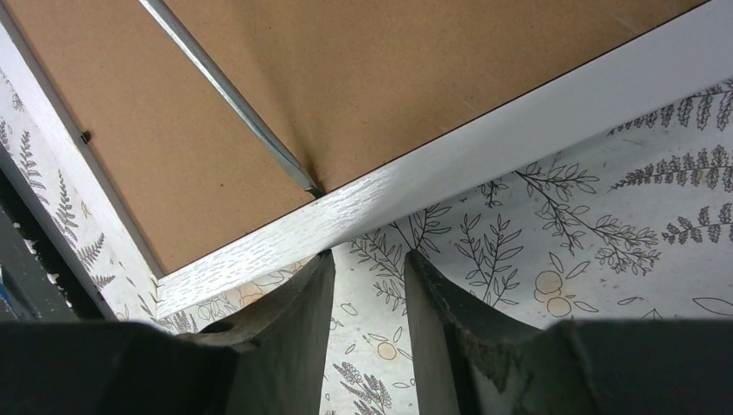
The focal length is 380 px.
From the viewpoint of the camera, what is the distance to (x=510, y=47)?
98mm

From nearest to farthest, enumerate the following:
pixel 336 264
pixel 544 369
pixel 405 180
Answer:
pixel 544 369
pixel 405 180
pixel 336 264

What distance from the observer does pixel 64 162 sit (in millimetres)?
172

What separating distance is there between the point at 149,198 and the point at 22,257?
171 mm

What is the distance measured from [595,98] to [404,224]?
78 mm

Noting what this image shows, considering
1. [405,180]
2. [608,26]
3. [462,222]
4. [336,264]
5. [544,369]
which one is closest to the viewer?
[544,369]

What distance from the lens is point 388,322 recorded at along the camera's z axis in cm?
16.6

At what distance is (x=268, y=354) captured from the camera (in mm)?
58

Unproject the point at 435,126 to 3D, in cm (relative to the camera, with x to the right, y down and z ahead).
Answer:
(1.9, -2.5, 11.1)

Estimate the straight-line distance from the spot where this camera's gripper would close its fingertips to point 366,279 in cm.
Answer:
1.8

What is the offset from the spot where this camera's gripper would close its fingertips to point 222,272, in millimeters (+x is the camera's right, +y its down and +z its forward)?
(-62, 8, 8)

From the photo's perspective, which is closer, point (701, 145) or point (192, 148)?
point (701, 145)

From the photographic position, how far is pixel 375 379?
17.8 cm

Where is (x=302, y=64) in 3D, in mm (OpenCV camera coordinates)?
(-22, -47, 120)

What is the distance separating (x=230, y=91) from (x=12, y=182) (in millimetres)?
224

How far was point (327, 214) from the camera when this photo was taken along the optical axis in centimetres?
13.2

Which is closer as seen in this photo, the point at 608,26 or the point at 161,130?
the point at 608,26

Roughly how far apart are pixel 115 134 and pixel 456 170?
14.5 centimetres

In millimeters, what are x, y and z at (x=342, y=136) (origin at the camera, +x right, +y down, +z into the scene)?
(-9, -25, 122)

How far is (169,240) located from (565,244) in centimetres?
16.3

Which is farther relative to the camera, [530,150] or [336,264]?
[336,264]

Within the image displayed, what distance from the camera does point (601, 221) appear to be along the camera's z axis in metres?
0.124

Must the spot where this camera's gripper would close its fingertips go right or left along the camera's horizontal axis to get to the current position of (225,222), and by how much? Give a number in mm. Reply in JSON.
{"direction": "left", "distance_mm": 58}

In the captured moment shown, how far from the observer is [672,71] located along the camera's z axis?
0.285 ft

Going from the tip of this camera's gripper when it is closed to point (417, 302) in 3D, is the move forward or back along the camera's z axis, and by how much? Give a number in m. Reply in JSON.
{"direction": "back", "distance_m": 0.044}

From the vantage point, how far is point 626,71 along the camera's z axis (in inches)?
3.53

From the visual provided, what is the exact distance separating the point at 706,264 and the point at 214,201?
0.571 ft
